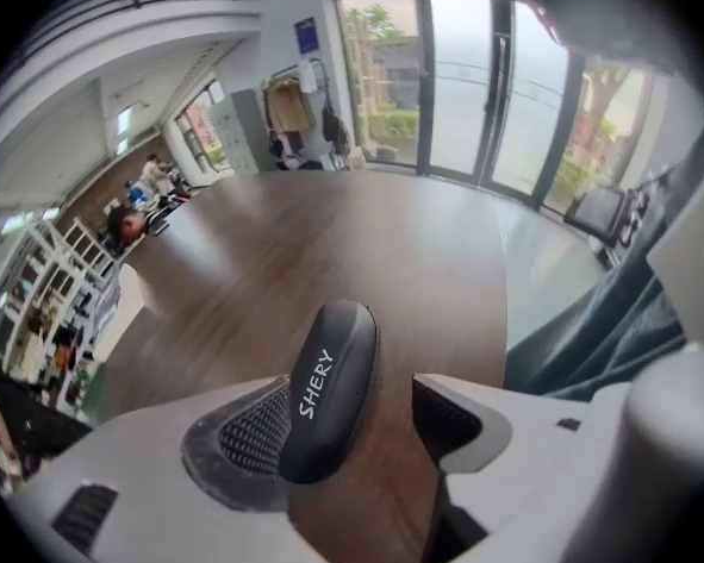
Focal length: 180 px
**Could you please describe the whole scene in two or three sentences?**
A gripper with pale jaws and dark textured pads is over a brown table, with a black case marked "SHERY" between or beside the jaws. Behind the table are glass doors with greenery outside, and clothes hang on a rack near a grey locker. On the left, there are white shelves with assorted items and people further back in the room.

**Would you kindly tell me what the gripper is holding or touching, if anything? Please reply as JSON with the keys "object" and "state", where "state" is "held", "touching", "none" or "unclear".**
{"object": "black oblong case", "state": "unclear"}

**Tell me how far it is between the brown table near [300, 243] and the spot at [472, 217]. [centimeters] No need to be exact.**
35 centimetres.

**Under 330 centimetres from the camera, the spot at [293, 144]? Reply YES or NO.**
YES.

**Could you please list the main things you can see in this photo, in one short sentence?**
I can see a brown table, a black case, gripper jaws, glass doors, hanging clothes, a grey locker, white shelving and some people.

